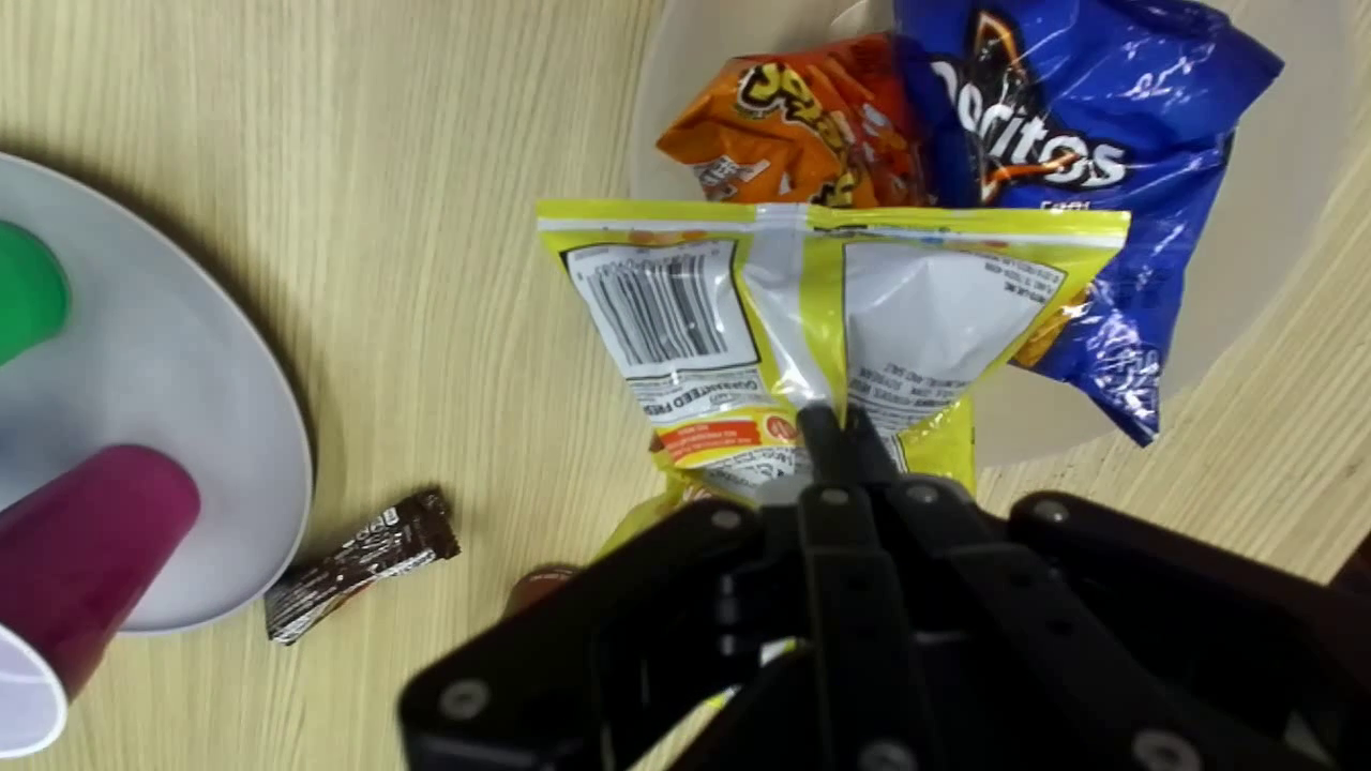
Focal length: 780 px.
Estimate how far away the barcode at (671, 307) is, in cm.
16.3
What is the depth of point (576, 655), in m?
0.092
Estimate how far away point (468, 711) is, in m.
0.084
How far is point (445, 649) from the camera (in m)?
0.445
